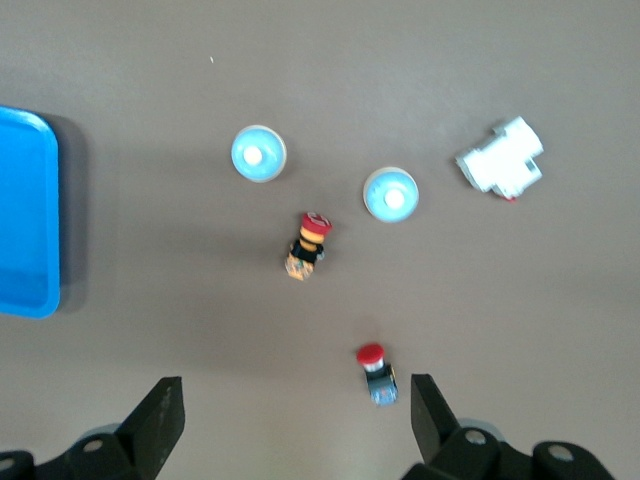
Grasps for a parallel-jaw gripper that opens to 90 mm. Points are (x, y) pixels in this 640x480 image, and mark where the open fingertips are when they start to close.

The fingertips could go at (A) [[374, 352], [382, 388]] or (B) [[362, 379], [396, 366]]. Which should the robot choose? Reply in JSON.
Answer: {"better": "B", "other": "too_narrow"}

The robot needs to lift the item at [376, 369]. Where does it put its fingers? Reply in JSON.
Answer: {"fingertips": [[358, 377], [398, 364]]}

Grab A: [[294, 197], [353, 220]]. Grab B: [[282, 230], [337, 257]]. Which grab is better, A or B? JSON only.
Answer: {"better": "B", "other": "slips"}

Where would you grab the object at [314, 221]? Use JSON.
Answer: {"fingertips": [[286, 235], [331, 254]]}

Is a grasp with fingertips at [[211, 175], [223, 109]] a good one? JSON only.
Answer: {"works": false, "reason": "misses"}

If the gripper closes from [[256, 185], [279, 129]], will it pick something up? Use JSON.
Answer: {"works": true}

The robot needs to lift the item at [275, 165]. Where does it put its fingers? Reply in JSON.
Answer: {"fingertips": [[252, 119], [269, 187]]}

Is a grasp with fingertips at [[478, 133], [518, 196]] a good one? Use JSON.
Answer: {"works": true}

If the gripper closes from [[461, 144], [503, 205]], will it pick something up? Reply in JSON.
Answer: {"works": true}

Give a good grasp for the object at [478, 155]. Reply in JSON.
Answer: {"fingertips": [[484, 126], [529, 186]]}

